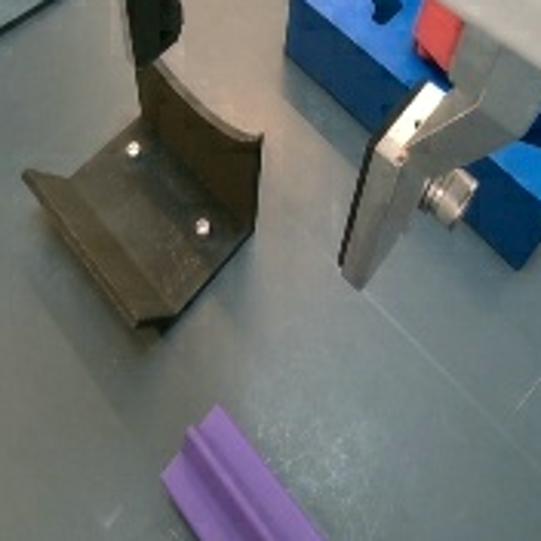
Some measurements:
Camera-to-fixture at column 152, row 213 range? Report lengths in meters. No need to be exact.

0.33 m

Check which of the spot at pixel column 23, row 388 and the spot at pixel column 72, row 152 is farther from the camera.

The spot at pixel column 72, row 152

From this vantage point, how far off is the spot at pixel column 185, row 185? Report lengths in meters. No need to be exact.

0.35 m

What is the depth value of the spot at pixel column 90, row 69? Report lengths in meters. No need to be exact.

0.40 m

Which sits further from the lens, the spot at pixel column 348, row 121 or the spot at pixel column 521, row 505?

The spot at pixel column 348, row 121

